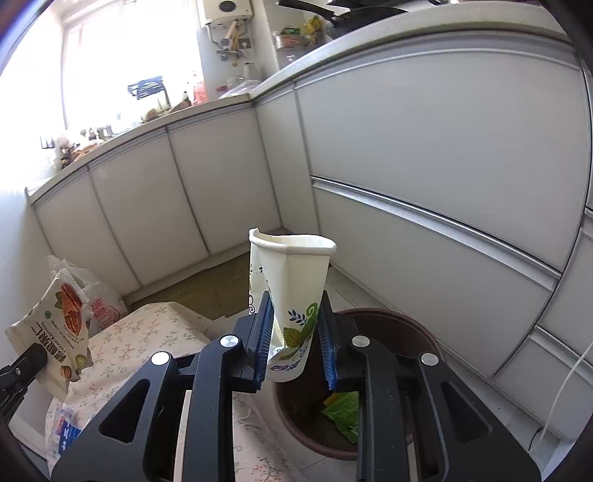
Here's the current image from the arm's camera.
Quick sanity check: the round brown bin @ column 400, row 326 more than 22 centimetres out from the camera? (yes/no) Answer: Yes.
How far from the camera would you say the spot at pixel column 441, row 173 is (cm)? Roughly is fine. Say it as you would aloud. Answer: Thirty-two centimetres.
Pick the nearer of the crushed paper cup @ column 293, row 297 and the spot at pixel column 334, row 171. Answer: The crushed paper cup @ column 293, row 297.
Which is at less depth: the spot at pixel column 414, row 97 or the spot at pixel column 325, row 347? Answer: The spot at pixel column 325, row 347.
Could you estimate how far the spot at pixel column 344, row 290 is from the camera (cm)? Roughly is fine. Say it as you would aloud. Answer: Eighty-three centimetres.
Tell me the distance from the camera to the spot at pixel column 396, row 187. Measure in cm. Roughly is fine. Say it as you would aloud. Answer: Forty-four centimetres.
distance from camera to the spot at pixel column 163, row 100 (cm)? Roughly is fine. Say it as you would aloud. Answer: Ninety-eight centimetres.
